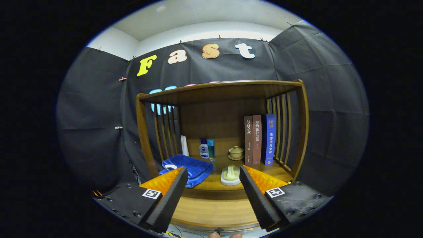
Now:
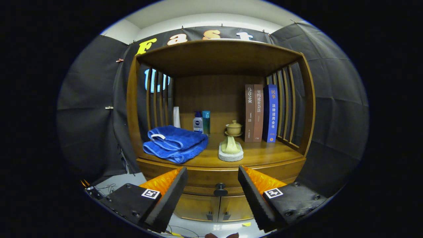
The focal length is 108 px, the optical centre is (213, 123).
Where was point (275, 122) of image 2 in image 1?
[272, 148]
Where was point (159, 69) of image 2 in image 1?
[163, 103]
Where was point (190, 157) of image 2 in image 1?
[198, 182]
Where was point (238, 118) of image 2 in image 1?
[240, 142]
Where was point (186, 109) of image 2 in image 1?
[192, 135]
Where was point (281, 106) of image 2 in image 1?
[279, 130]
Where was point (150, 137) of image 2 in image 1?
[164, 166]
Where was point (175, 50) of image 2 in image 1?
[176, 93]
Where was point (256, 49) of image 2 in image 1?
[254, 87]
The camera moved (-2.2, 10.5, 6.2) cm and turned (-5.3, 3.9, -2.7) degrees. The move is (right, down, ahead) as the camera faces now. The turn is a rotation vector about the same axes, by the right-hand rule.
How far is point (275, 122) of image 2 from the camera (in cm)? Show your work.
In image 1: (272, 148)
Lens distortion: too large to triangulate
Depth by eye ≈ 38.8 cm
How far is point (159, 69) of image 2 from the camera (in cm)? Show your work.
In image 1: (163, 103)
Lens distortion: too large to triangulate
Depth by eye ≈ 37.4 cm
